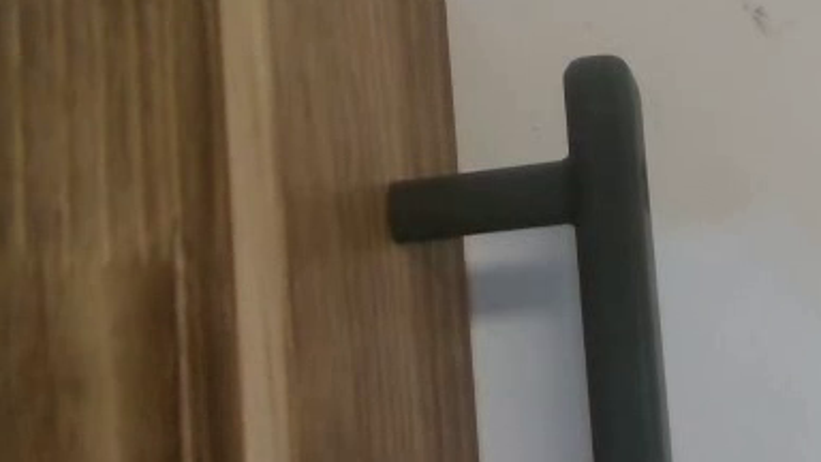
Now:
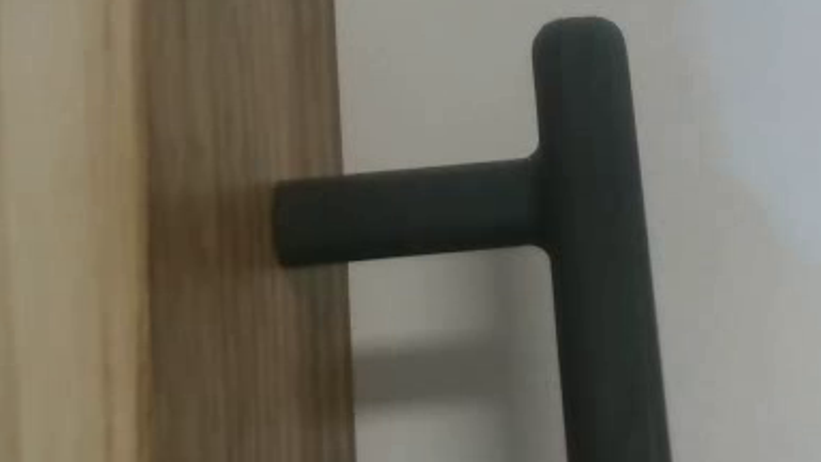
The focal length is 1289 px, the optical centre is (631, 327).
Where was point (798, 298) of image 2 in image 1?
out of view
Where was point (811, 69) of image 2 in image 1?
out of view
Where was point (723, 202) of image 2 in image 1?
out of view
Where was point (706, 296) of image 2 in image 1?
out of view
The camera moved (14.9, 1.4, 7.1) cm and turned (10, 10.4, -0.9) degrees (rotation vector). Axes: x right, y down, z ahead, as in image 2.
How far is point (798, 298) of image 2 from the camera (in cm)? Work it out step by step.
Match in image 1: out of view, so can't triangulate
Estimated depth ≈ 27.0 cm
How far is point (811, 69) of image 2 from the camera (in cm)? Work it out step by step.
Match in image 1: out of view, so can't triangulate
Estimated depth ≈ 28.4 cm
